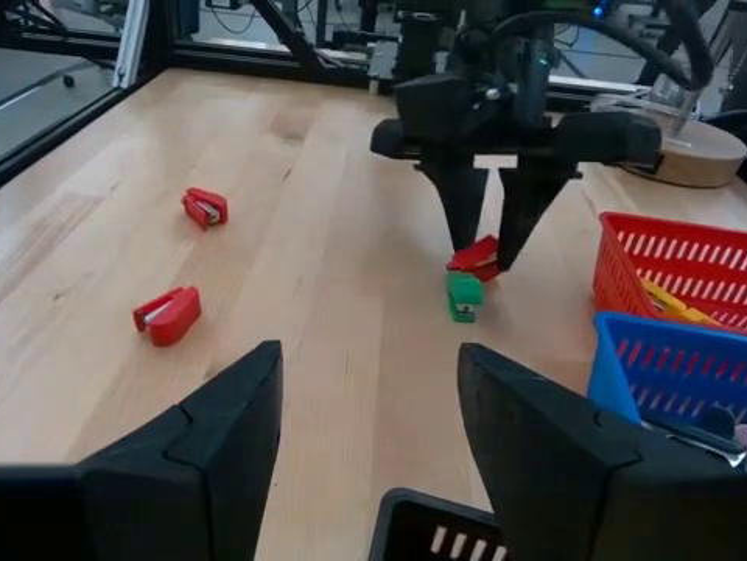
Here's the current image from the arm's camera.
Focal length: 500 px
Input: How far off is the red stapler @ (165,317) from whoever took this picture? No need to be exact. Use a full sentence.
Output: Seen from the camera, the red stapler @ (165,317) lies at a depth of 287 mm.
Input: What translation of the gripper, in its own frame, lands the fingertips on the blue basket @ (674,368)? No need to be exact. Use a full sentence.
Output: You'd move 169 mm to the right, 78 mm down and 129 mm forward.
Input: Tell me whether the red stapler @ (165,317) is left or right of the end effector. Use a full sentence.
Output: To reach the red stapler @ (165,317), the hand has to go left.
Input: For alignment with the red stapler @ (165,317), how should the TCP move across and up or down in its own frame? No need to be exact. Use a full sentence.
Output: The gripper should go 103 mm to the left and 65 mm down.
